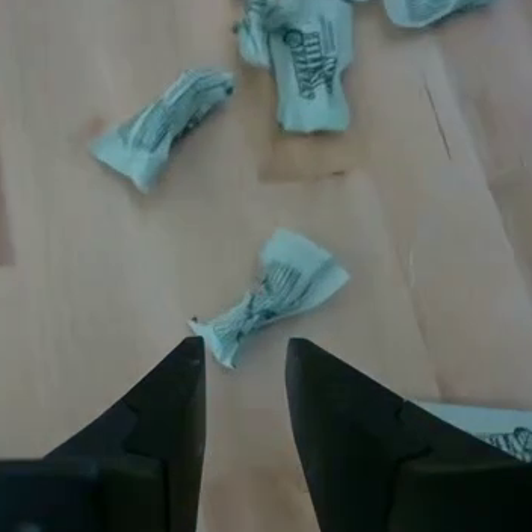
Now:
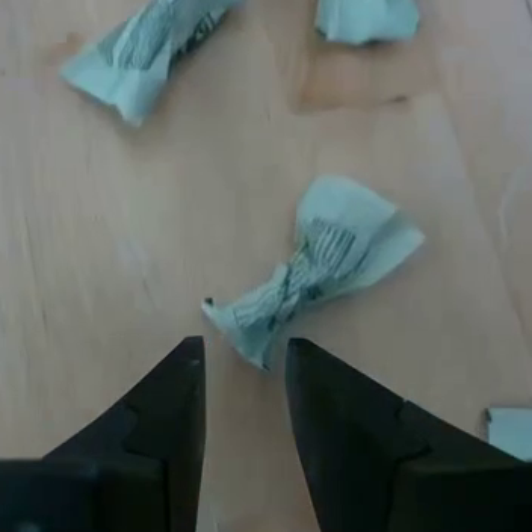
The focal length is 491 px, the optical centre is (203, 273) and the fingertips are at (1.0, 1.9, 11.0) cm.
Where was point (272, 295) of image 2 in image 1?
[240, 314]
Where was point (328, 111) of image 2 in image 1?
[284, 182]
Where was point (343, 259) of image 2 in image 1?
[291, 290]
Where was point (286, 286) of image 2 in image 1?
[250, 308]
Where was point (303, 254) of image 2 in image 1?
[262, 286]
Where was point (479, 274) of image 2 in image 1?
[392, 303]
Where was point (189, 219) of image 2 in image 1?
[180, 260]
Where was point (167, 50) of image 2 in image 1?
[168, 137]
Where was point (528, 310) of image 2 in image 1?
[428, 330]
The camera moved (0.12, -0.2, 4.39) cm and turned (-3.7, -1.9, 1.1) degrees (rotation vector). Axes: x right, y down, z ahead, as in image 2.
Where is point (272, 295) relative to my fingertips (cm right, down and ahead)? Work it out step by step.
Same point in image 1: (240, 314)
Lens distortion: small
Corrected for the turn = (240, 314) rotated by (3.7, 1.9, -1.1) degrees = (257, 281)
Parallax in x = 257 - 272 = -15 px
Pixels from centre = 257 - 203 = 54 px
Depth = (focal length * move right - pixels from centre * move ahead) / parallax = (491 * 0.12 - 54 * 4.39) / (-15) = (58.92 - 237.06) / (-15) = -178.14 / (-15) = 11.9 cm
Right of the camera = (x - centre x) * depth / focal length = (272 - 203) * 11.9 / 491 = 1.7 cm
Down from the camera = (y - centre y) * depth / focal length = (295 - 273) * 11.9 / 491 = 0.5 cm
Offset = (right, down, depth) - fingertips = (1.7, 0.5, 11.9) - (1.0, 1.9, 11.0) = (0.7, -1.4, 0.9) cm
Would the fingertips close on that exact spot? maybe
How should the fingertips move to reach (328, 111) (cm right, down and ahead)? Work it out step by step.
Same point in image 1: (284, 182)
Lens distortion: small
Corrected for the turn = (284, 182) rotated by (3.7, 1.9, -1.1) degrees = (300, 146)
Parallax in y = 146 - 111 = 35 px
Pixels from centre = 146 - 273 = -127 px
Depth = (focal length * move down - pixels from centre * move ahead) / parallax = (491 * (-0.2) - (-127) * 4.39) / 35 = (-98.2 - (-557.53)) / 35 = 459.33 / 35 = 13.1 cm
Right of the camera = (x - centre x) * depth / focal length = (328 - 203) * 13.1 / 491 = 3.3 cm
Down from the camera = (y - centre y) * depth / focal length = (111 - 273) * 13.1 / 491 = -4.3 cm
Offset = (right, down, depth) - fingertips = (3.3, -4.3, 13.1) - (1.0, 1.9, 11.0) = (2.3, -6.2, 2.1) cm
Would the fingertips close on that exact spot? no
